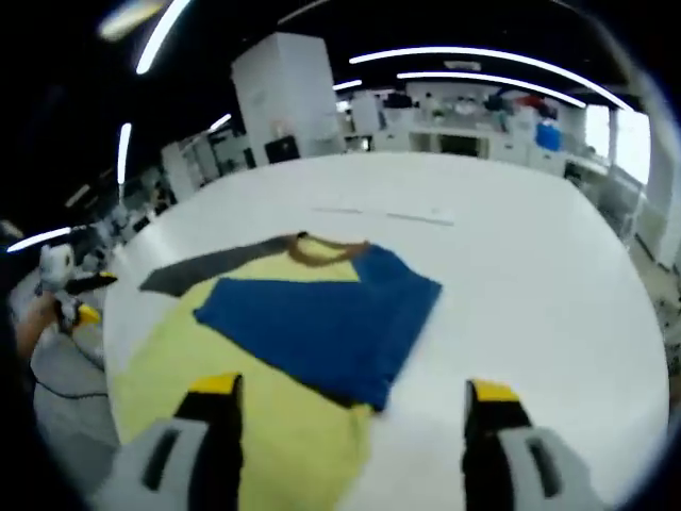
| true distance the blue sleeve @ <325, 325> to the surface at <280, 168> (inches) | 42.9 |
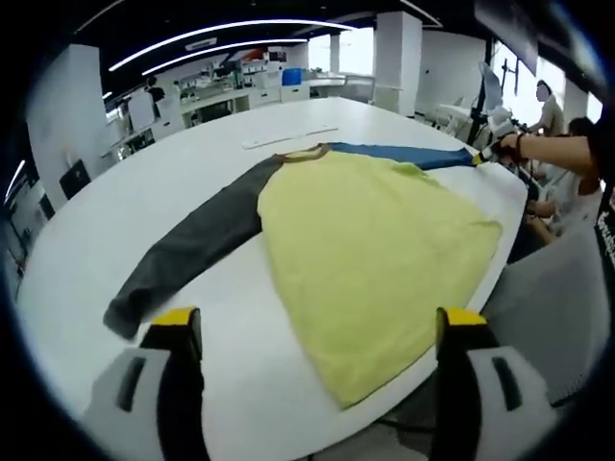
| true distance the pale strip @ <288, 137> to the garment @ <375, 240> (inches) | 16.7 |
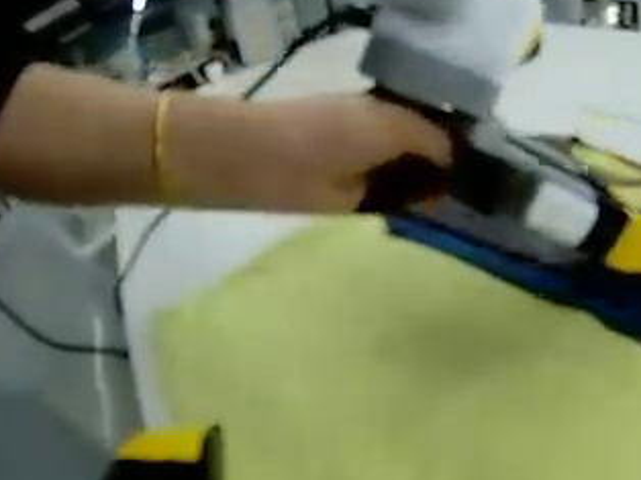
| true distance the surface at <456, 254> to the yellow template @ <423, 423> (inches) | 5.5 |
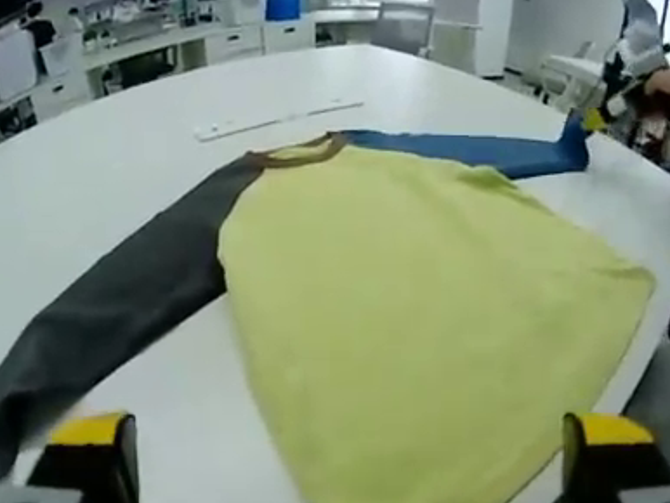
| true distance the surface at <368, 269> to the surface at <431, 328> (inches) | 2.9 |
